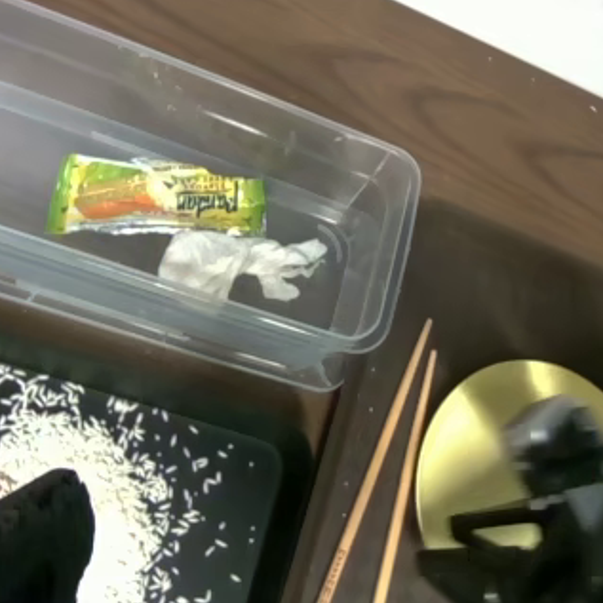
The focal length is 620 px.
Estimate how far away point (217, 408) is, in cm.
38.7
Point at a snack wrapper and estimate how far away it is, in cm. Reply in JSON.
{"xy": [151, 194], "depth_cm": 41.0}
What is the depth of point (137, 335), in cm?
38.9
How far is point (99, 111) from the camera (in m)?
0.412
